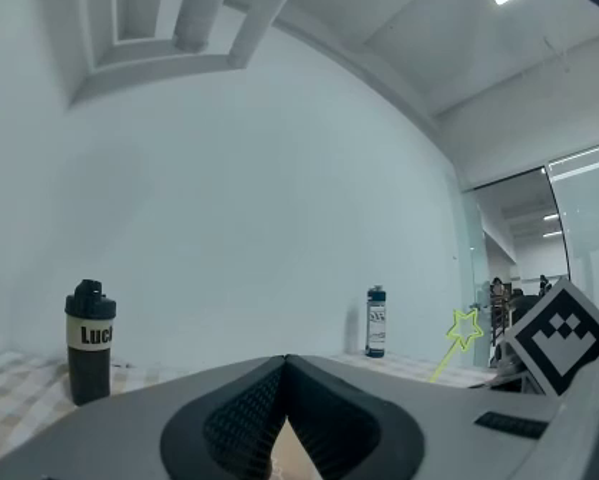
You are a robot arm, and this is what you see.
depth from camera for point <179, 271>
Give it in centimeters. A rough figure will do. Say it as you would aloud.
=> fifty-three centimetres
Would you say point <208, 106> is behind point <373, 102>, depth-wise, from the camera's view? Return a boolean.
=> false
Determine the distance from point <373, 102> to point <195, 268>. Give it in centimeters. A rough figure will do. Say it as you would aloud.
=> one hundred forty-seven centimetres
